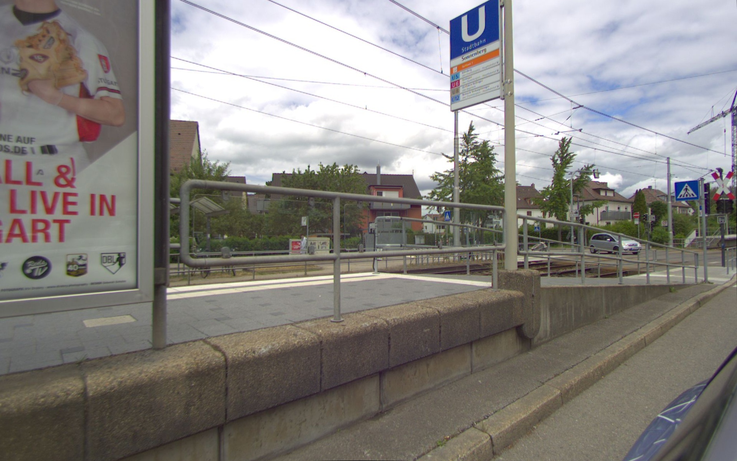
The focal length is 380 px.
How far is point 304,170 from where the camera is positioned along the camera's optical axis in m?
35.6

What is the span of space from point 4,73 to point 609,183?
84.0 metres

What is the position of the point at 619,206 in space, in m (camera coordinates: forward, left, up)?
(65.83, -44.18, 3.30)

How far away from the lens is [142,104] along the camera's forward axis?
1.92 meters

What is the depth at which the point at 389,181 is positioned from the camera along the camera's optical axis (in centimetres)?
5143

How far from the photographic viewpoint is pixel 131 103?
189 cm

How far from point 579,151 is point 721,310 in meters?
45.5

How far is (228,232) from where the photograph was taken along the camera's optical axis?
26211mm

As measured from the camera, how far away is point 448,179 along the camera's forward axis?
37.6 metres

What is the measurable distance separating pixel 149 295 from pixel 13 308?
8.36 ft

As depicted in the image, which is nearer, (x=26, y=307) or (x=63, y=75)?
(x=63, y=75)

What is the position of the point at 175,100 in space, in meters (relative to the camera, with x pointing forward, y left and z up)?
(2.12, 1.04, 0.67)

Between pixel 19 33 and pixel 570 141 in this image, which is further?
pixel 570 141

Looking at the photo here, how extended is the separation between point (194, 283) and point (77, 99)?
1043cm

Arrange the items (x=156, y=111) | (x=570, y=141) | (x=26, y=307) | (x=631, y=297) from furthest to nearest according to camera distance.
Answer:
(x=570, y=141)
(x=26, y=307)
(x=631, y=297)
(x=156, y=111)

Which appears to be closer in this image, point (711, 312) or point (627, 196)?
point (711, 312)

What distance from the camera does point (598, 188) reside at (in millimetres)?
65882

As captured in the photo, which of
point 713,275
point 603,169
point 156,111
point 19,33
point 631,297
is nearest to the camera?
point 19,33

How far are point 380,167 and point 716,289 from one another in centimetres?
4211

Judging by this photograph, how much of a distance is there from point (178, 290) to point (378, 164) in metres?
41.5

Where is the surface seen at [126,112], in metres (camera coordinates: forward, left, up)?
(1.89, 1.17, 0.54)

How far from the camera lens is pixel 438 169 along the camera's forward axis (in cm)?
3973

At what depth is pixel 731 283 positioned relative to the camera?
1098 cm
